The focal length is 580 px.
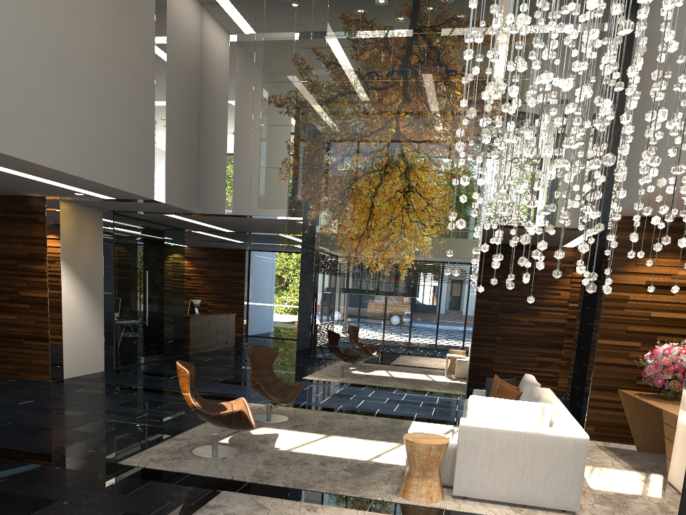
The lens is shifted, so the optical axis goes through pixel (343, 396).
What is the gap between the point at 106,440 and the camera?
606 centimetres

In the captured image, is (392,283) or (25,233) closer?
(392,283)

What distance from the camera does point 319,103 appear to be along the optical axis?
795 centimetres

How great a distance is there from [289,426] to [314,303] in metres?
2.89

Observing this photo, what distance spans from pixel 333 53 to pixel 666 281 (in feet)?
17.2

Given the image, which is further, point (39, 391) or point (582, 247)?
point (39, 391)

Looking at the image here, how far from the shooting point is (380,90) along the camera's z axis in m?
7.75

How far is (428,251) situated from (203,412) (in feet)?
13.4

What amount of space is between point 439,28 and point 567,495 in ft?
20.4

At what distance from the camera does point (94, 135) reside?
6.87 metres

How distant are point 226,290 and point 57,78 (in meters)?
12.7

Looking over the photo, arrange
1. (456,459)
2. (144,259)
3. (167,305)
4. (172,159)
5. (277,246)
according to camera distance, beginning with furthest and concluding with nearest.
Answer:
(277,246) → (167,305) → (144,259) → (172,159) → (456,459)

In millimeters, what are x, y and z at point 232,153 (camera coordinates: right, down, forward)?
(-1780, -3889, 9272)

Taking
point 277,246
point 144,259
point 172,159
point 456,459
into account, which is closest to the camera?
point 456,459

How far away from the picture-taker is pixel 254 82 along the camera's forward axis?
9.01 meters

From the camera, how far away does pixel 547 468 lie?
4.74 metres

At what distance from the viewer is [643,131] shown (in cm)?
604

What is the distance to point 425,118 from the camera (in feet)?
25.2

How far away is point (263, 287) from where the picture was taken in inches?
748

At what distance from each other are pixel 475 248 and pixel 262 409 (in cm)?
536

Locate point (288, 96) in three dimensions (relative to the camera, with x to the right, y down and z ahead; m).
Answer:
(-0.76, -4.16, 8.03)

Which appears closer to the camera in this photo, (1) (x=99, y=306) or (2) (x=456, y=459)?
(2) (x=456, y=459)

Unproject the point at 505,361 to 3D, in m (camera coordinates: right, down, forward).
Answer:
(3.28, -0.70, 11.67)
